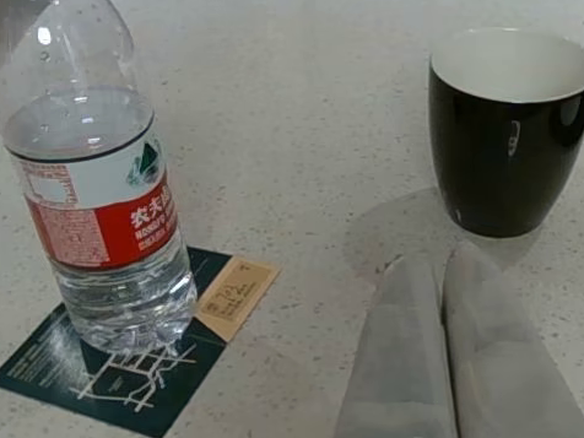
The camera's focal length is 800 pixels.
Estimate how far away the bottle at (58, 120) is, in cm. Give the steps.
True size ≈ 5.8 cm
Endpoints: (3, 137), (144, 96)
Size in pixels = √((144 - 3)² + (137 - 96)²) = 147 px
Distance from the camera = focal length · true size / size in pixels = 800 · 5.8 / 147 = 31.6 cm
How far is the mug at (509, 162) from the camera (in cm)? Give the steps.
True size ≈ 12.2 cm
Endpoints: (507, 235), (515, 29)
Size in pixels = √((515 - 507)² + (235 - 29)²) = 206 px
Distance from the camera = focal length · true size / size in pixels = 800 · 12.2 / 206 = 47.4 cm
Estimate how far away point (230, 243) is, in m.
0.477
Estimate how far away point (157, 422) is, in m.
0.377
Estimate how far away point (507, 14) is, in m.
0.730
